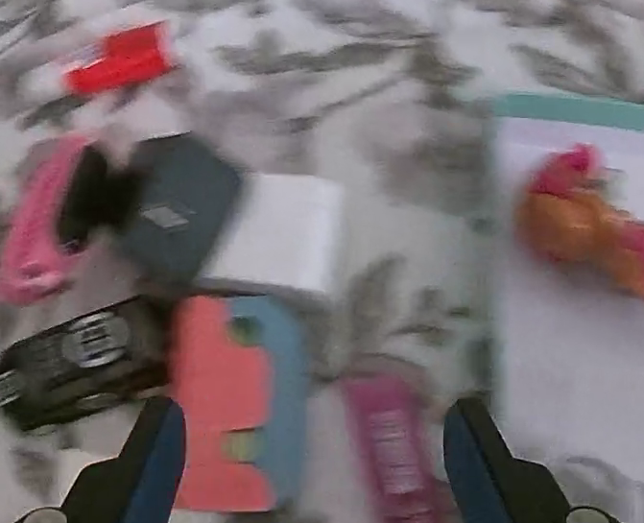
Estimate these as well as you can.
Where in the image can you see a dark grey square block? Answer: [184, 211]
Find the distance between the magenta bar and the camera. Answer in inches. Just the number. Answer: 6.7
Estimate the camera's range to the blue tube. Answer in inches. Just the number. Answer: not visible
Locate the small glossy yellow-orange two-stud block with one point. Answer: small glossy yellow-orange two-stud block not visible
